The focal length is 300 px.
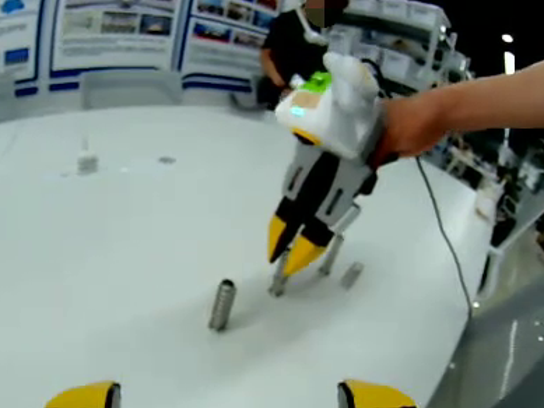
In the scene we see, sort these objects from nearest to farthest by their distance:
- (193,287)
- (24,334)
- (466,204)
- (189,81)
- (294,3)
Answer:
1. (24,334)
2. (193,287)
3. (466,204)
4. (189,81)
5. (294,3)

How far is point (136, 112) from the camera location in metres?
0.94

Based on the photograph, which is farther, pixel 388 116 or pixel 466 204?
pixel 466 204

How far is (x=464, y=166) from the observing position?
503.0cm

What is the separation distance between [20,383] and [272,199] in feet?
1.53

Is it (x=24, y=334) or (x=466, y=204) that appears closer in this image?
(x=24, y=334)

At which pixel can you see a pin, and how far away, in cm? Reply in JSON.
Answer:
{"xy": [277, 282], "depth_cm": 30.7}

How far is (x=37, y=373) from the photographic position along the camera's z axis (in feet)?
0.49

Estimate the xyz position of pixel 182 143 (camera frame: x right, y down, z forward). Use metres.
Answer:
(-0.217, -0.156, 0.706)

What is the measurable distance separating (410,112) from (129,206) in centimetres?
37.7

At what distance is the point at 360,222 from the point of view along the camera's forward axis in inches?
21.53

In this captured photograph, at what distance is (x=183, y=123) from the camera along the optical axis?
890 mm

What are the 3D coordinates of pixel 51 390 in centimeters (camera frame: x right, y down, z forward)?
(-16.4, 13.8, 14.3)

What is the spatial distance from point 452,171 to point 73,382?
587.0 centimetres

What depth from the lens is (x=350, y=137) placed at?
218mm

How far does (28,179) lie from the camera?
39.2 cm

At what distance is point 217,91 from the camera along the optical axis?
2.54 m

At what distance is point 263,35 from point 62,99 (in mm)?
1875
